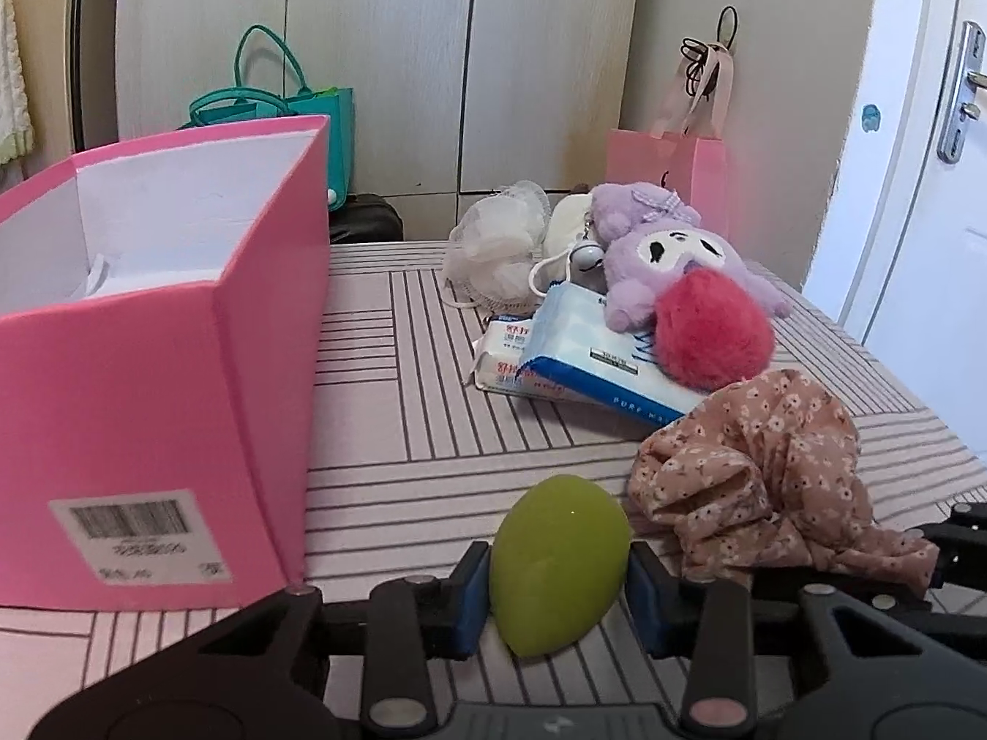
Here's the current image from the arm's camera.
Query: Of the green egg-shaped sponge and the red fluffy ball, is the red fluffy ball the one that isn't nearer the camera?
Result: Yes.
Query: If the red fluffy ball were nudged slightly leftward in the image, would it get farther sideways from the green egg-shaped sponge?
Result: No.
Query: If a pointer moved straight across the picture from right to left, would it pass the green egg-shaped sponge before the red fluffy ball?
Result: No.
Query: Moving sideways, through which edge could the purple plush toy leave the frame after the shorter trip: right or left?
Result: Right.
Query: If a torch held at the camera lights two identical objects, which ends up lit more strongly, the red fluffy ball or the green egg-shaped sponge?
Result: The green egg-shaped sponge.
